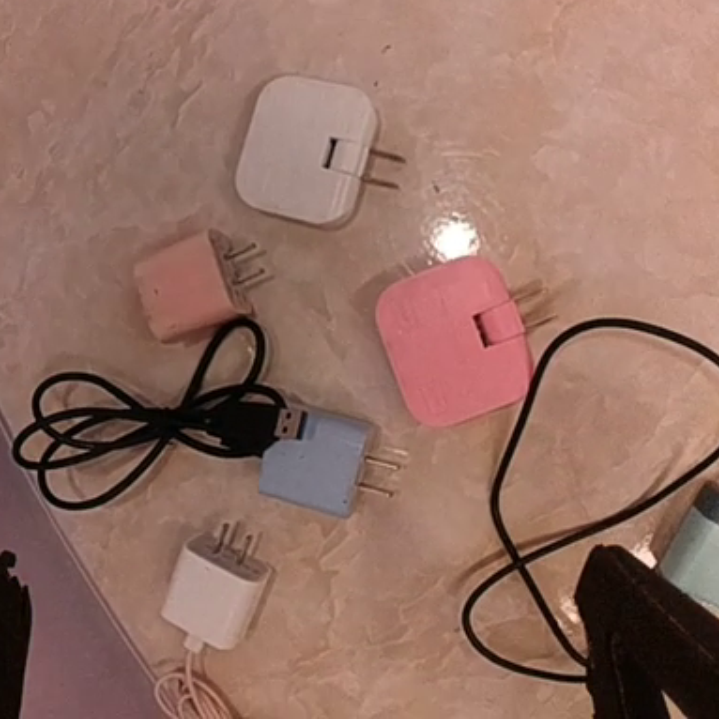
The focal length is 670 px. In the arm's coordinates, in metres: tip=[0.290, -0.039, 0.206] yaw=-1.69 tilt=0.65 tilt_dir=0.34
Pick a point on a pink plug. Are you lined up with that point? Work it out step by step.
Pink plug: at (453, 325)
Going straight down, the gripper lands at: (443, 433)
Error right in the picture ≈ 0.006 m
Error up in the picture ≈ 0.047 m
Picture right, in the arm's axes = (cos(yaw), sin(yaw)) = (cos(-1.69), sin(-1.69)) = (-0.119, -0.993)
Picture up, in the arm's axes = (-sin(yaw), cos(yaw)) = (0.993, -0.119)
Move = error right × picture right + error up × picture up = 0.006 × (-0.119, -0.993) + 0.047 × (0.993, -0.119) = (0.046, -0.012) m
Target = tip + move = (0.290, -0.039) + (0.046, -0.012) = (0.336, -0.051) m
Length of the move = √(0.046² + (-0.012)²) = 0.048 m
Lined up (within 0.02 m)? 0.048 ≥ 0.02, so no
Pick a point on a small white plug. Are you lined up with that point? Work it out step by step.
Small white plug: at (220, 582)
Going straight down, the gripper lands at: (443, 433)
Error right in the picture ≈ -0.099 m
Error up in the picture ≈ -0.070 m
Picture right, in the arm's axes = (cos(yaw), sin(yaw)) = (cos(-1.69), sin(-1.69)) = (-0.119, -0.993)
Picture up, in the arm's axes = (-sin(yaw), cos(yaw)) = (0.993, -0.119)
Move = error right × picture right + error up × picture up = -0.099 × (-0.119, -0.993) + (-0.070) × (0.993, -0.119) = (-0.058, 0.107) m
Target = tip + move = (0.290, -0.039) + (-0.058, 0.107) = (0.232, 0.068) m
Length of the move = √((-0.058)² + 0.107²) = 0.122 m
Lined up (within 0.02 m)? 0.122 ≥ 0.02, so no
